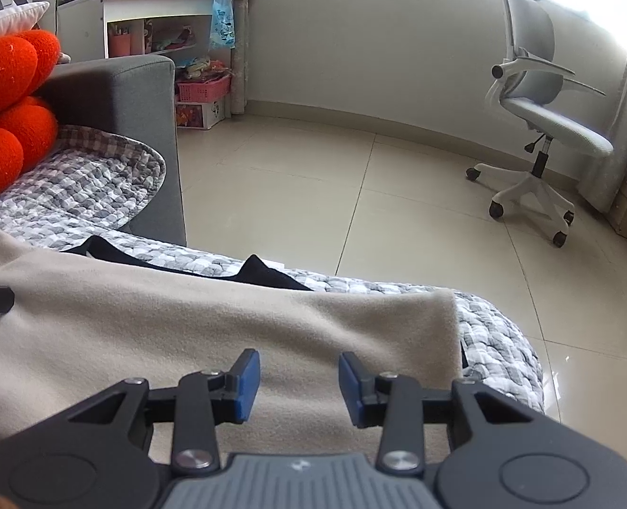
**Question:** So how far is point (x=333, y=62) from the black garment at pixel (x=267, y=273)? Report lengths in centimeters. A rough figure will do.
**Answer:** 181 cm

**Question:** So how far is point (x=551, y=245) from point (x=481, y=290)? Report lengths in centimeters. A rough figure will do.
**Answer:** 56 cm

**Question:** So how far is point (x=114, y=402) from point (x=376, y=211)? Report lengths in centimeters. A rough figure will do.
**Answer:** 117 cm

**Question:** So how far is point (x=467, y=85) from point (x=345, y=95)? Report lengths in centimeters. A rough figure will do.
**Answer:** 68 cm

